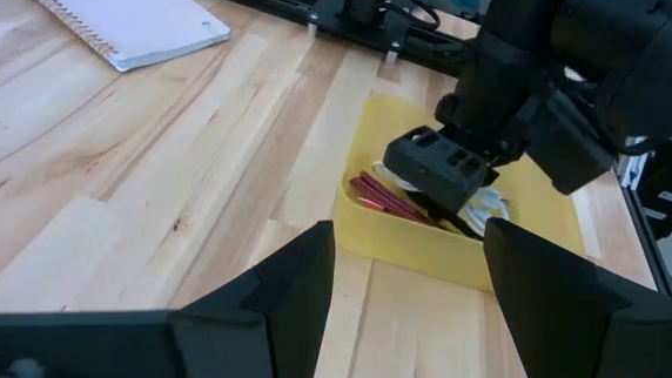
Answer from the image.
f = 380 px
Suppose you drive the end effector forward by 6 inches. Would you still come up short of the spiral notebook?
Yes.
how far up or down should you move the gripper, in its own frame, to line up on the spiral notebook?
Up 2.5 inches.
Should the hand be moved left or right to match up with the spiral notebook?
Left.
